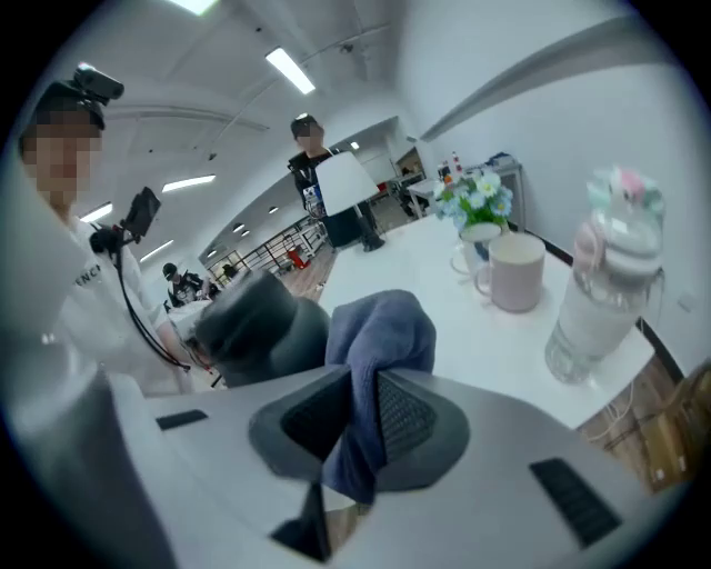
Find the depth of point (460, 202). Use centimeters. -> Approx. 27.9 centimeters
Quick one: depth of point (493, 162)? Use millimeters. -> Approx. 1184 millimeters
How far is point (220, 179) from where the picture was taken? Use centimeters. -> Approx. 306.7 centimeters
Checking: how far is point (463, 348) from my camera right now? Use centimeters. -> Approx. 20.9 centimeters
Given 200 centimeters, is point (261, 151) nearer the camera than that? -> No
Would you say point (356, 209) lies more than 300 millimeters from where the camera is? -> Yes
